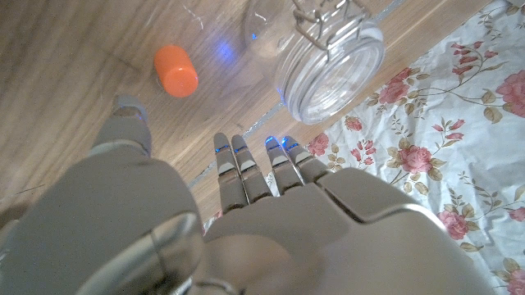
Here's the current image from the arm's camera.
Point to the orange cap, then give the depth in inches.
(176, 70), 5 in

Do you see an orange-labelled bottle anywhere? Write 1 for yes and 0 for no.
0

